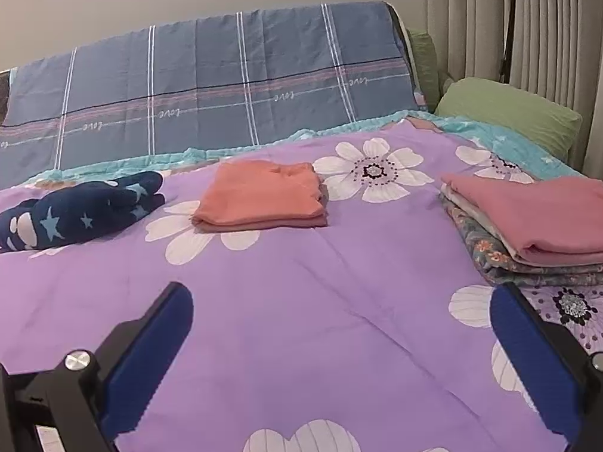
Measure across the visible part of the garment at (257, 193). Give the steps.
True size: about 18.3 cm
Opposite edges: (203, 197), (320, 190)
Apparent size = sqrt((320 - 203)^2 + (197 - 190)^2) = 117 px
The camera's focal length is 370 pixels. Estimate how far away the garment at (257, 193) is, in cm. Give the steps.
Distance from the camera = focal length * true size / apparent size = 370 * 18.3 / 117 = 57.9 cm
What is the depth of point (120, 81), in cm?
97.3
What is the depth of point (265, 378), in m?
0.27
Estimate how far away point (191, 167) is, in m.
0.88
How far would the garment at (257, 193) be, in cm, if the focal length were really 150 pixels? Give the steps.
Distance from the camera = focal length * true size / apparent size = 150 * 18.3 / 117 = 23.5 cm
